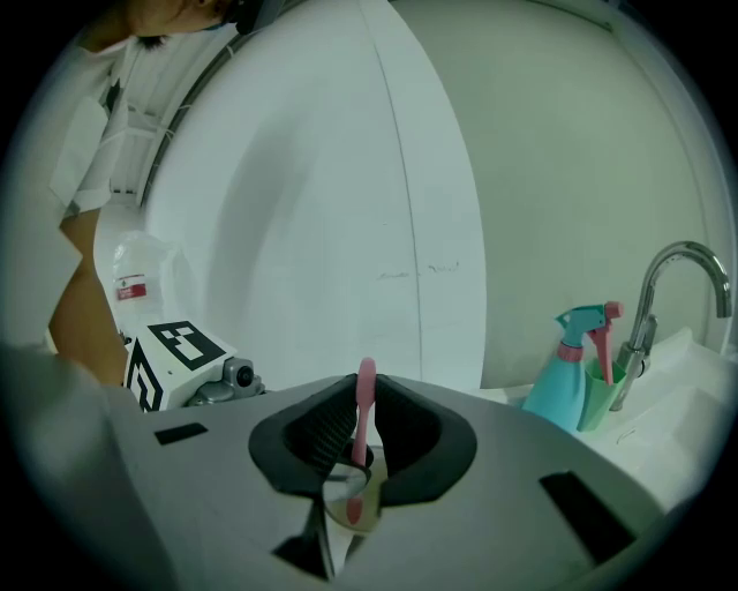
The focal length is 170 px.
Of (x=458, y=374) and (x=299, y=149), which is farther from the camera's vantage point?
(x=299, y=149)

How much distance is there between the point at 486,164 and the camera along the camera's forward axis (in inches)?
9.87

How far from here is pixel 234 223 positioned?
361 millimetres

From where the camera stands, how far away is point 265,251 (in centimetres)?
33.2

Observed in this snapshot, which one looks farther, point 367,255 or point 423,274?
point 367,255

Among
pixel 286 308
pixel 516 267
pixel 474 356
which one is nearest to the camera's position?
pixel 474 356

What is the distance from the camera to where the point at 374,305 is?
0.27m

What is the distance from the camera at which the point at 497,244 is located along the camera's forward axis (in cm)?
26.4

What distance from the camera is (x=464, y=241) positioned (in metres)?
0.21

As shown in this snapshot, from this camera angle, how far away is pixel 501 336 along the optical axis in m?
0.27

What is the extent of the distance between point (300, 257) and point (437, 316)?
25.3 centimetres

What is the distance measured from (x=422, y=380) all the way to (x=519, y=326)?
0.21m

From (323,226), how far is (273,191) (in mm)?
160

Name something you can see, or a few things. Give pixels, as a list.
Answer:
- teal spray bottle [562,380]
- chrome faucet [645,300]
- white bottle [132,277]
- green holder [599,395]

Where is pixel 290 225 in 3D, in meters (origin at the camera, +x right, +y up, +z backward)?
(-0.151, 0.128, -0.303)

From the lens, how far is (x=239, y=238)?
359mm

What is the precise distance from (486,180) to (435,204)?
158mm

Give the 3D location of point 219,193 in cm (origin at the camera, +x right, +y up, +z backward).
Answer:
(-44.2, 29.4, -37.8)
